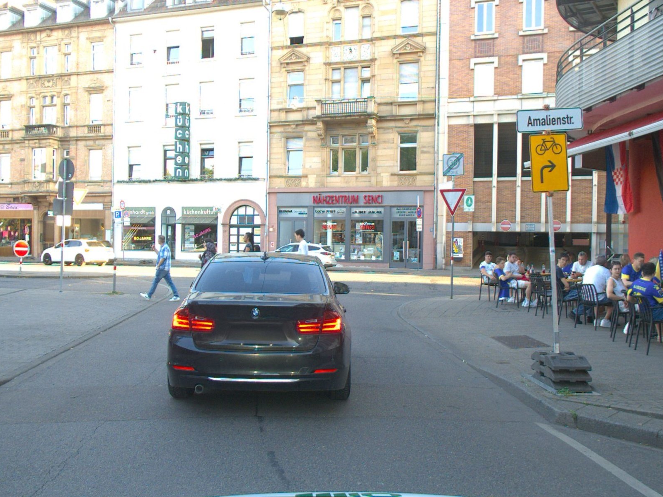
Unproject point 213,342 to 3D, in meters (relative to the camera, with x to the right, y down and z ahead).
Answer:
(-1.02, 0.78, 5.76)

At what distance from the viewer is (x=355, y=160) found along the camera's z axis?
46.6 m

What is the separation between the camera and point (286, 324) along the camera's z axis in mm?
5835

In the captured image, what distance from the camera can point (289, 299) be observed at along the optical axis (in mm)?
5970

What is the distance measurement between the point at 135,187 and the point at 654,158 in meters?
38.1

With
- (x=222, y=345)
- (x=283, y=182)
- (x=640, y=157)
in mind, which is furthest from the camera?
(x=283, y=182)

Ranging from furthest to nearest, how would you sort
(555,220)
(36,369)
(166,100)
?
1. (166,100)
2. (555,220)
3. (36,369)

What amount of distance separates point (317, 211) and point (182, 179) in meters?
9.62

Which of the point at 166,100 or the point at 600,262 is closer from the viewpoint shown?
the point at 600,262

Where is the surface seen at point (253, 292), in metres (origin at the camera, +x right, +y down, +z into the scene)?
(-0.69, 0.37, 5.92)

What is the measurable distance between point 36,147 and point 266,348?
4676cm

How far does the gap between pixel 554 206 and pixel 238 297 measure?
112 feet

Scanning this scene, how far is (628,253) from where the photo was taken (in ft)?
43.2

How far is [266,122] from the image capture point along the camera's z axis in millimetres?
42527

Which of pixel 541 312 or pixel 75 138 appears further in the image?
pixel 75 138

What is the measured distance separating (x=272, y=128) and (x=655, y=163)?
1238 inches

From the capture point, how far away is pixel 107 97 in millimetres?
46450

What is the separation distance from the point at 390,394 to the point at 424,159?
33.2 meters

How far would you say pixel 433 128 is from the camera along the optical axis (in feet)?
128

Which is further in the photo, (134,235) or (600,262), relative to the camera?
(134,235)

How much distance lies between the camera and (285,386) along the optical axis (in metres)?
5.79

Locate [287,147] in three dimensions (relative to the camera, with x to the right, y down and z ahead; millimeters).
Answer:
(-2794, -6114, 42256)

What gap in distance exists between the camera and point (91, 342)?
34.5 ft
